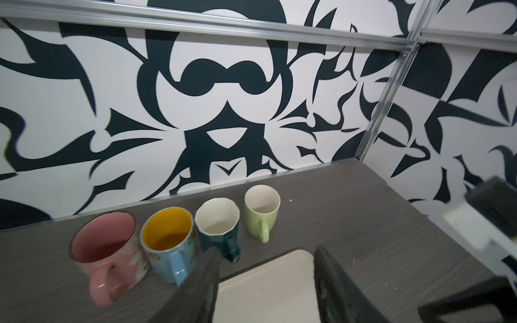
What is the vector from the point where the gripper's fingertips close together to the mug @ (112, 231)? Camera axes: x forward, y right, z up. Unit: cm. [23.8, -28.1, -8.2]
